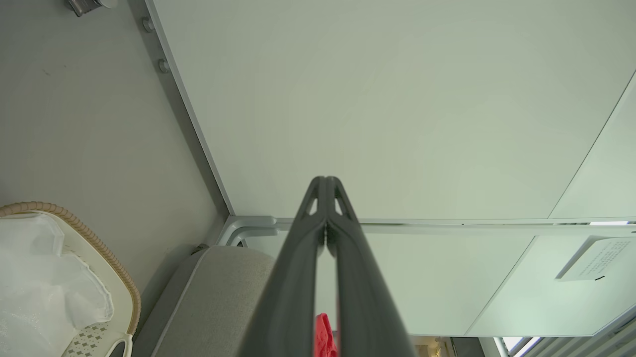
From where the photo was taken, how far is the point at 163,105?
72.1 centimetres

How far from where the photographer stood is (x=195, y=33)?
58.5cm

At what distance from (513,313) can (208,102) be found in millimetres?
1589

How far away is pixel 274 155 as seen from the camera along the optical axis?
0.784 meters

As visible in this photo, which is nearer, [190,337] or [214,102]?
[190,337]

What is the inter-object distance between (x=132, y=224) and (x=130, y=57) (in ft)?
1.432

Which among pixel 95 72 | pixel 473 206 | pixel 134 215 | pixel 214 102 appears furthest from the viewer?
pixel 473 206

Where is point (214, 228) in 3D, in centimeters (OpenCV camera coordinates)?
(-42.7, 16.6, 97.5)

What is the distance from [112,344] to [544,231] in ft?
4.239

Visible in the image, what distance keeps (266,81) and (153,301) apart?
676 mm

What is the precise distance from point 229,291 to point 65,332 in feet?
1.095

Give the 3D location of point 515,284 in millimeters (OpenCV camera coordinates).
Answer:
(860, 425, 1018)

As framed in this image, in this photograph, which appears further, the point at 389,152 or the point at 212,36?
the point at 389,152

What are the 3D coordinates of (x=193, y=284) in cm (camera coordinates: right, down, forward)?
(-35.6, 27.3, 66.8)

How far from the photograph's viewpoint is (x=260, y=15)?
1.827 ft

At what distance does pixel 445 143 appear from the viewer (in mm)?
709

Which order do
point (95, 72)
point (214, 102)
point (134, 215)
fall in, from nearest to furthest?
point (95, 72) < point (134, 215) < point (214, 102)

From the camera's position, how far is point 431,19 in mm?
532

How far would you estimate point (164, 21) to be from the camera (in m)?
0.568

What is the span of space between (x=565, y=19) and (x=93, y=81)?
1.068 m

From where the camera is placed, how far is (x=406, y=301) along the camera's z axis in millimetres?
1180

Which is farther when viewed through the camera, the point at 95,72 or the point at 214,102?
the point at 214,102

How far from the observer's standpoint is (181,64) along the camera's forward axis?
628 millimetres
